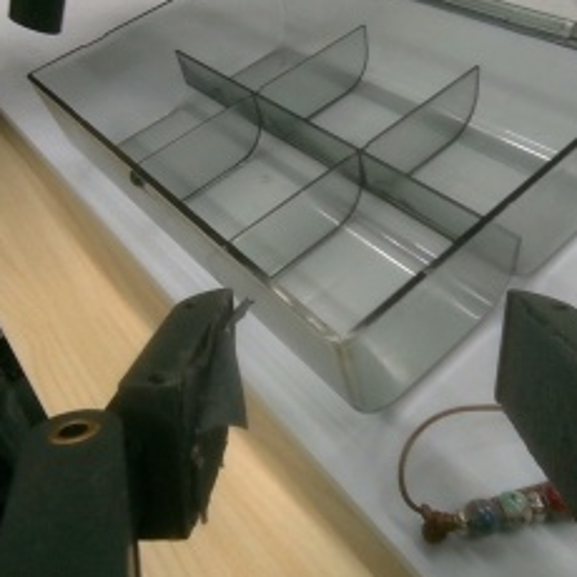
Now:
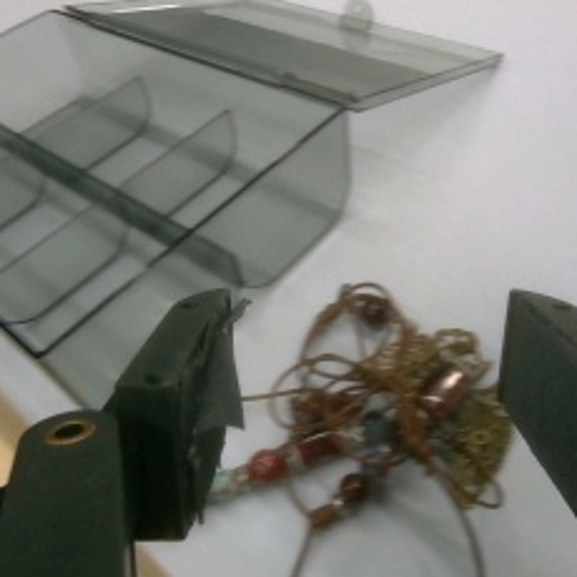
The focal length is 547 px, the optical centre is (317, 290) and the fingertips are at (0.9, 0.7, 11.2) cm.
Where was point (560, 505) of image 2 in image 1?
out of view
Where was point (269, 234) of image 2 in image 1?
[540, 215]
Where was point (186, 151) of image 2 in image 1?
[424, 112]
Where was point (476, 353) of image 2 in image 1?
out of view
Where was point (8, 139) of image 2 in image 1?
[222, 87]
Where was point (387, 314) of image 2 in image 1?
out of view
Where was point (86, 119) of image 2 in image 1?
[302, 70]
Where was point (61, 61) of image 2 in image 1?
[268, 6]
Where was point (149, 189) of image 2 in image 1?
[385, 152]
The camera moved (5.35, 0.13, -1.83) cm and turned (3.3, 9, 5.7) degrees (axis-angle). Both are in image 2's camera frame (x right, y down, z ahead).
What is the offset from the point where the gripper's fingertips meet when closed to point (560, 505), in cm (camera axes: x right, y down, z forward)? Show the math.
Match in image 1: out of view, so can't triangulate
Depth by eye ≈ 13.5 cm
Right of the camera = (x - centre x) · depth / focal length = (560 - 317) · 13.5 / 547 = 6.0 cm
Down from the camera = (y - centre y) · depth / focal length = (505 - 290) · 13.5 / 547 = 5.3 cm
Offset = (right, down, depth) - fingertips = (6.0, 5.3, 13.5) - (0.9, 0.7, 11.2) = (5.1, 4.6, 2.3) cm
Is that point where the fingertips would close? no
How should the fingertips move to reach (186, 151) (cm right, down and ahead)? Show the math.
Match in image 1: (424, 112)
Lens distortion: small
Without the rotation = (424, 112) rotated by (-3.3, -9, -5.7) degrees = (320, 144)
Parallax in x = 320 - 186 = 134 px
Pixels from centre = 320 - 317 = 3 px
Depth = (focal length · move right - pixels from centre · move ahead) / parallax = (547 · 5.35 - 3 · (-1.83)) / 134 = (2926.45 - (-5.49)) / 134 = 2931.94 / 134 = 21.9 cm
Right of the camera = (x - centre x) · depth / focal length = (186 - 317) · 21.9 / 547 = -5.2 cm
Down from the camera = (y - centre y) · depth / focal length = (151 - 290) · 21.9 / 547 = -5.6 cm
Offset = (right, down, depth) - fingertips = (-5.2, -5.6, 21.9) - (0.9, 0.7, 11.2) = (-6.1, -6.3, 10.7) cm
Is that point where the fingertips would close? no
